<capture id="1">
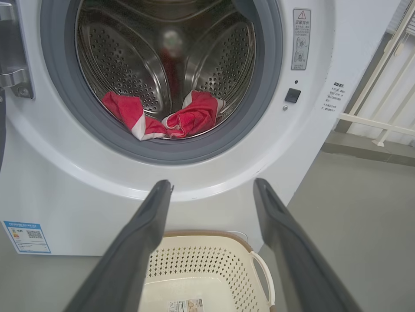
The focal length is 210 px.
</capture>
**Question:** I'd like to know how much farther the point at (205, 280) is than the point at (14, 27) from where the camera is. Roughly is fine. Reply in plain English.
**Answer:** Behind the point at (14, 27), at a greater camera distance, sits the point at (205, 280), by 29 cm.

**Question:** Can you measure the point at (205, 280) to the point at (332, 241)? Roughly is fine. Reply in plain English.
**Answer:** The 3D distance between the point at (205, 280) and the point at (332, 241) comes to 55 cm.

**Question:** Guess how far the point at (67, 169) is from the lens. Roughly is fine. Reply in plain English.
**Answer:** The estimated depth of the point at (67, 169) from the camera is 39 cm.

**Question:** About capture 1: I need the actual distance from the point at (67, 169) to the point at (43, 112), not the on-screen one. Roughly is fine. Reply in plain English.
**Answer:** A string stretched from the point at (67, 169) to the point at (43, 112) would measure 11 cm.

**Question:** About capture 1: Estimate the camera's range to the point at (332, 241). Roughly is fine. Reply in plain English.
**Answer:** The z-distance from the camera to the point at (332, 241) is 79 cm.

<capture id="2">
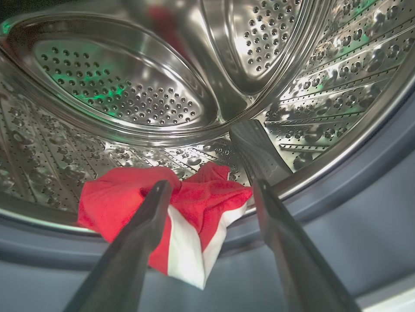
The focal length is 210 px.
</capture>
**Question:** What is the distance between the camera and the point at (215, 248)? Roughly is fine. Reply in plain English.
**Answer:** Seen from the camera, the point at (215, 248) lies at a depth of 14 cm.

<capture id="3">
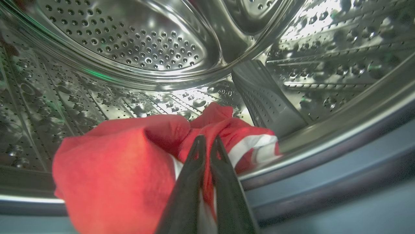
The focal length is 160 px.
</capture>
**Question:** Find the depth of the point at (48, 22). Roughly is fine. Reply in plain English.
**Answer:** Measured from the camera, the point at (48, 22) is 24 cm away.

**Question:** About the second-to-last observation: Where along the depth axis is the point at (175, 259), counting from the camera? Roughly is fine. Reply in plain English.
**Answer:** The point at (175, 259) is at a depth of 12 cm.

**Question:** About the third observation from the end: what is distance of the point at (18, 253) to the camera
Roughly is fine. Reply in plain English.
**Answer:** The distance between the lens and the point at (18, 253) is 47 cm.

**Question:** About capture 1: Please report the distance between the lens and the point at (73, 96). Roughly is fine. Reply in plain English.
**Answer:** Measured from the camera, the point at (73, 96) is 34 cm away.

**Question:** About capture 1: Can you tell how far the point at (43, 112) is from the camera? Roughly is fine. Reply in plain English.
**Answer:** The z-distance from the camera to the point at (43, 112) is 33 cm.

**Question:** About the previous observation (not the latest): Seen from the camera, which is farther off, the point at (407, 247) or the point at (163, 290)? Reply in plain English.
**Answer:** Of the point at (407, 247) and the point at (163, 290), the one sitting further away is the point at (163, 290).

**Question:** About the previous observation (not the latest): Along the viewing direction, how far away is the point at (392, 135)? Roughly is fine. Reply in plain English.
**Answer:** The point at (392, 135) lies at roughly 13 cm from the camera.

